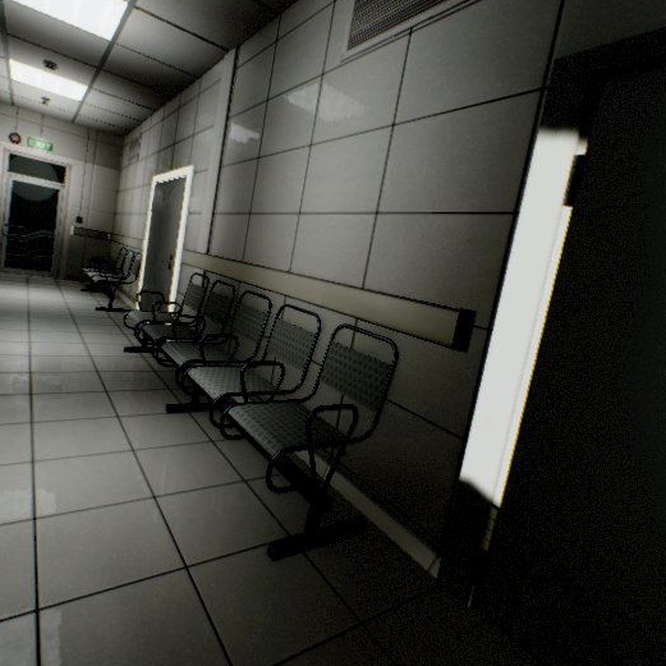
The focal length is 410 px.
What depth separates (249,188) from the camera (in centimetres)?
358

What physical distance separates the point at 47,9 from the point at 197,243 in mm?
2646

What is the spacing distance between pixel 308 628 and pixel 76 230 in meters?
9.45

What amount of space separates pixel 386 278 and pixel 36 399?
2575 millimetres

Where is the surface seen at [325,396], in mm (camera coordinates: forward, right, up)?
(2617, -54, -395)

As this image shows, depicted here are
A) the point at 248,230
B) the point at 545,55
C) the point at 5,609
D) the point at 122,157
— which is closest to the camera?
the point at 5,609

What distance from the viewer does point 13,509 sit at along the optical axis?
1.75 metres

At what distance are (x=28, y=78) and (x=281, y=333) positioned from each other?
20.8 feet

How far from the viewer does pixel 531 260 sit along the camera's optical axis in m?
1.62

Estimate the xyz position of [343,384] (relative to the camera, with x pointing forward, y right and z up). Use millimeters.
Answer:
(2333, 53, -280)

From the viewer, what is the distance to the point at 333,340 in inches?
97.8

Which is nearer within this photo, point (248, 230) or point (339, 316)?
point (339, 316)

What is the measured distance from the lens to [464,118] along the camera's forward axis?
1894 millimetres

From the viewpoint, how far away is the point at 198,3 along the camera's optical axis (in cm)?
326

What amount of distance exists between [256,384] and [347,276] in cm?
89

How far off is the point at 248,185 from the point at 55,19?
2.83m

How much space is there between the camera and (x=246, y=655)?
1370 millimetres

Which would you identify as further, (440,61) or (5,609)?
(440,61)

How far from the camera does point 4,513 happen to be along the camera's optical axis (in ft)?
5.62

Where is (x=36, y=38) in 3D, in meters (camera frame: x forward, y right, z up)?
(4.34, -3.45, 3.42)

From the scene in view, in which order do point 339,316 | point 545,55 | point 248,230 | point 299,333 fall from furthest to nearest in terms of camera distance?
point 248,230 > point 299,333 > point 339,316 > point 545,55

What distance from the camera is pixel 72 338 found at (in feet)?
14.5

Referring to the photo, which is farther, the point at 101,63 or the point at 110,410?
the point at 101,63
